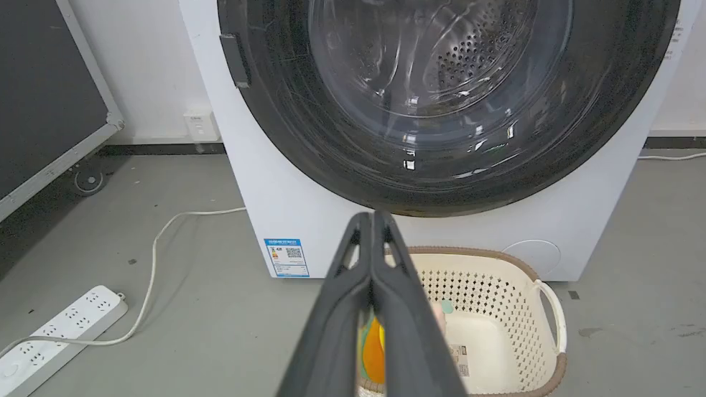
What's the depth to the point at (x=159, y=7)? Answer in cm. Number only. 96.4
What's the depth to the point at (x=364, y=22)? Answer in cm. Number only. 43.7
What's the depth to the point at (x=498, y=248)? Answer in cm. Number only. 59.7
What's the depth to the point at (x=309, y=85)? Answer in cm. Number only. 46.2
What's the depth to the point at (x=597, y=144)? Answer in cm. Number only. 40.8
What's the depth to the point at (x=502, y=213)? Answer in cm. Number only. 54.9
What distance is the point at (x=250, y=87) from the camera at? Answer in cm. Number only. 44.2
